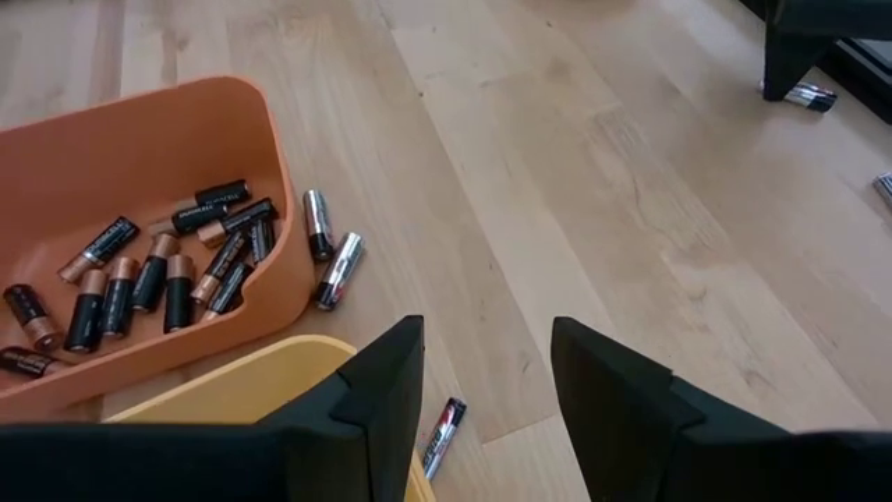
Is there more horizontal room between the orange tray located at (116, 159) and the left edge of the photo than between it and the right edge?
no
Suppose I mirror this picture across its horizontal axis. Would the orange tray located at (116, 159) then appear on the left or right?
left
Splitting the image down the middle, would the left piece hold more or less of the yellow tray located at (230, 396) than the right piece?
more
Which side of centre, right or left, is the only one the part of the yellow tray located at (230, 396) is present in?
left
